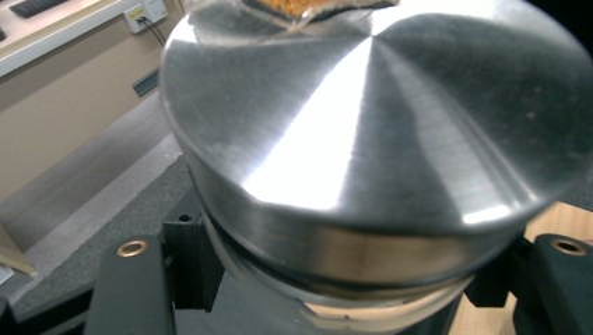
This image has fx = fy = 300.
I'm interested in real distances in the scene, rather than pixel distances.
Q: How far is point (160, 282) located from point (79, 303)?
A: 2.0 cm
Q: How far is point (14, 228) located from point (161, 35)?
A: 106.7 cm
Q: How far is point (548, 228) located from point (136, 24)?
A: 137.0 cm
Q: which is nearer, point (32, 298) or point (14, 228)
A: point (32, 298)
